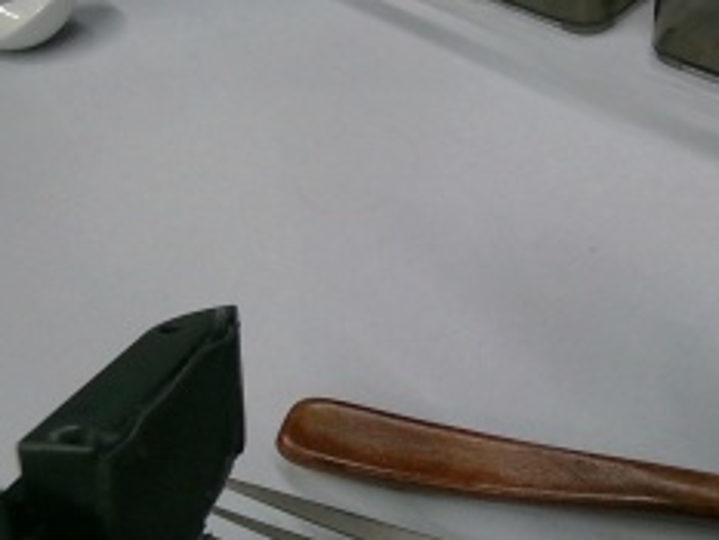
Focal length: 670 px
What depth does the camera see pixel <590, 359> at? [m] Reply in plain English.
Measured from the camera, pixel <590, 359> is 0.148 m away.
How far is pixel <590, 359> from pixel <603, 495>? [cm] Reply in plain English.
The Euclidean distance from pixel <590, 359> to pixel <603, 495> measures 3.4 cm.
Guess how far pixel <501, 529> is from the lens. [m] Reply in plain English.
Pixel <501, 529> appears at a camera distance of 0.130 m.
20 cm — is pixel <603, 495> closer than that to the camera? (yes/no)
Yes
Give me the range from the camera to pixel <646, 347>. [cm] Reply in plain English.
Pixel <646, 347> appears at a camera distance of 14.6 cm.
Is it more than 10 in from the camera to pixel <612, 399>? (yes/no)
No
